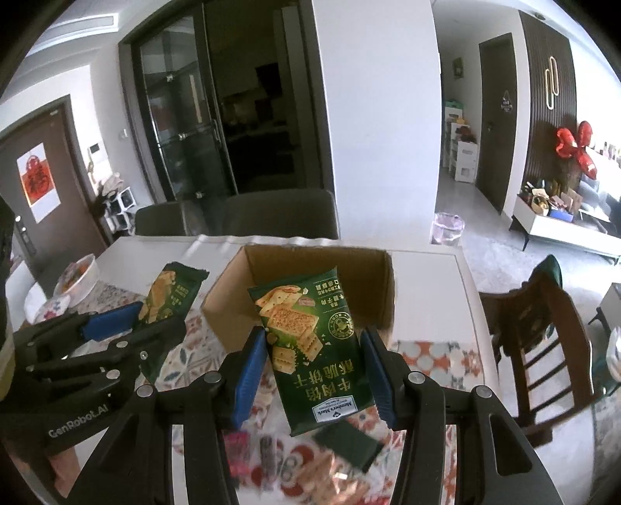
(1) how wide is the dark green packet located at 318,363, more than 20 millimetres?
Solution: yes
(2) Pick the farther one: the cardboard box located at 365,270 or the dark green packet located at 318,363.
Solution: cardboard box
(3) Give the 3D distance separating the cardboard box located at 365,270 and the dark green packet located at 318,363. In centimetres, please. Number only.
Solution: 26.4
